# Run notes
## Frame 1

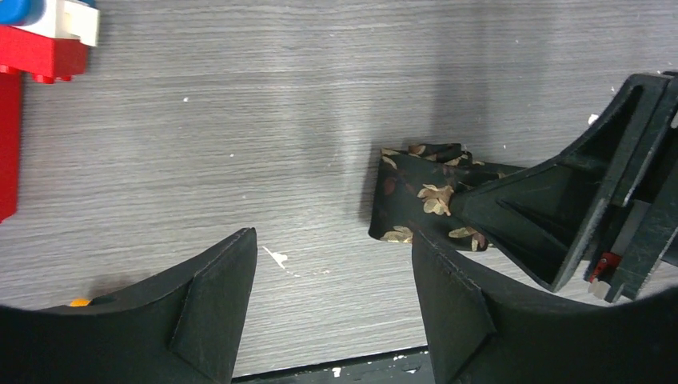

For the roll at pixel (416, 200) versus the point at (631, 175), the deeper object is the roll at pixel (416, 200).
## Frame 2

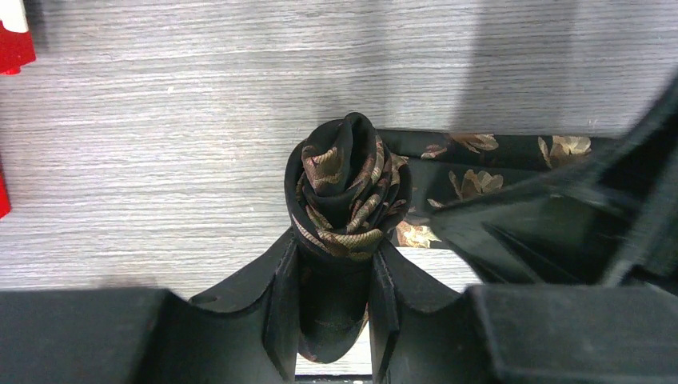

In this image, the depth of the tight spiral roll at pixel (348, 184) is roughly 121 mm.
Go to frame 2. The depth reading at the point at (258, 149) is 182 mm.
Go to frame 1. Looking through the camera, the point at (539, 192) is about 174 mm away.
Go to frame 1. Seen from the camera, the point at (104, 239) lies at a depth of 233 mm.
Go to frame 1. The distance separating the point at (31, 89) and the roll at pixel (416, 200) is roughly 245 mm.
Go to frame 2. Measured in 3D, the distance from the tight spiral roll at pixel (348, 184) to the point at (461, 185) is 85 mm.
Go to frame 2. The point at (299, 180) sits 125 mm from the camera.
